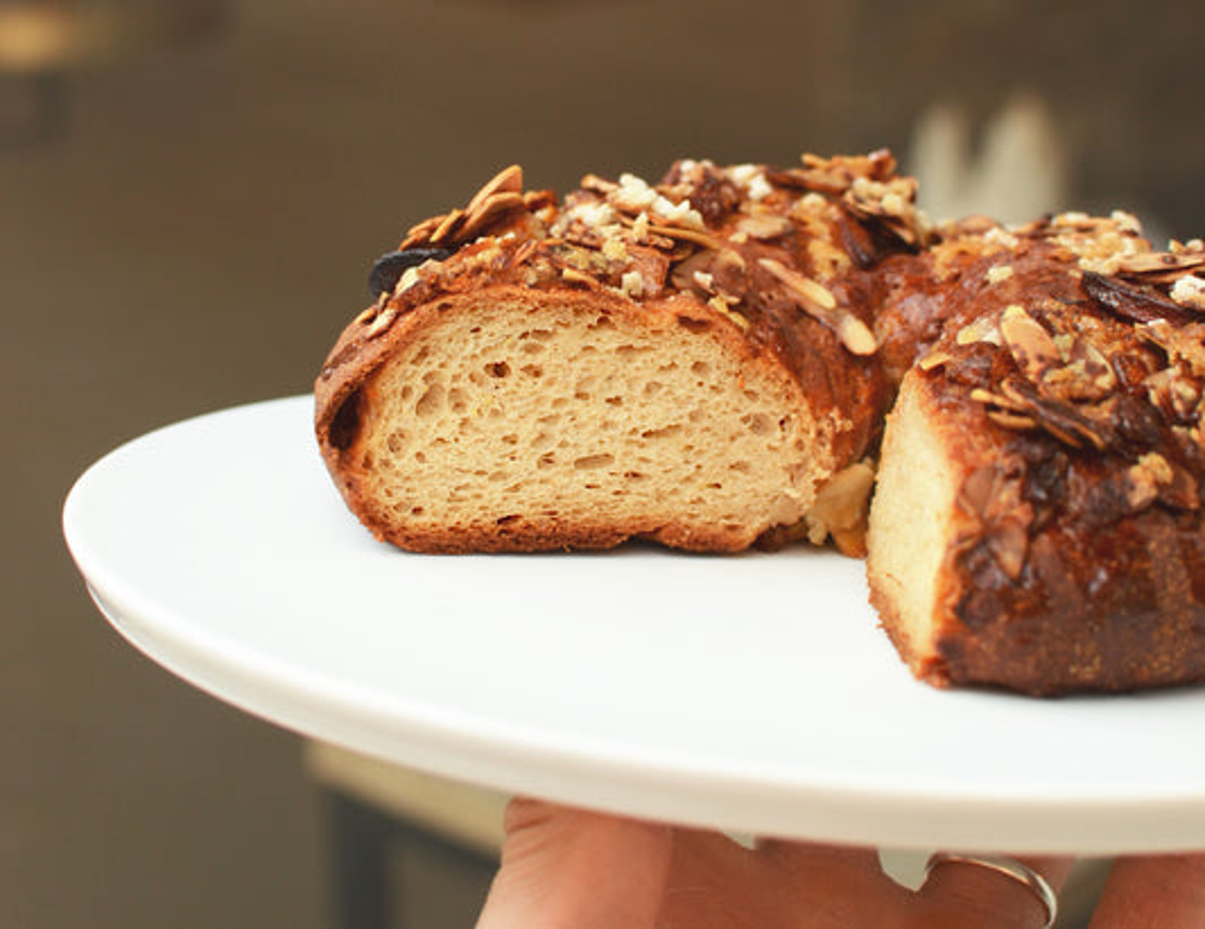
Checking: how far is the baked pastry at 625,362 from my camera right now? Roughly is fine. Around 355 millimetres.
